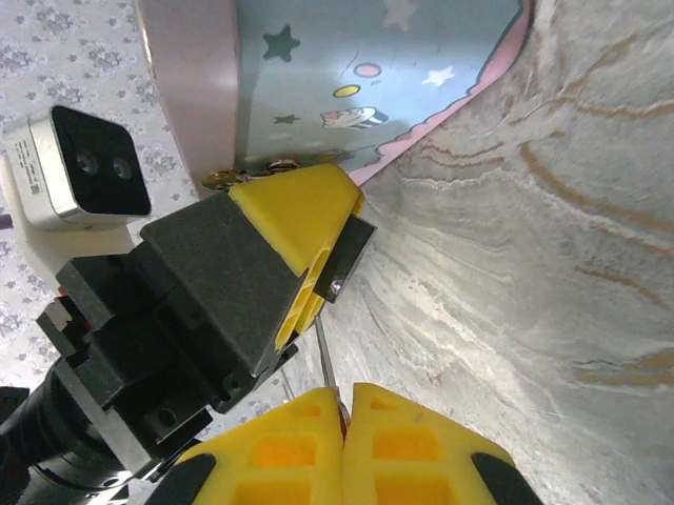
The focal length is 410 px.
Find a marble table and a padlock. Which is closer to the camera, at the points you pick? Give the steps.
Marble table: at (548, 264), depth ~ 8.9 cm
Padlock: at (357, 245), depth ~ 14.4 cm
Depths: 8.9 < 14.4
Closer to the camera: marble table
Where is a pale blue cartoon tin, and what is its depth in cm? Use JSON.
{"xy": [369, 74], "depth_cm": 8.6}
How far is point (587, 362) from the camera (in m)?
0.082
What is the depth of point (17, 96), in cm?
63.2
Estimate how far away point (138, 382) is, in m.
0.119
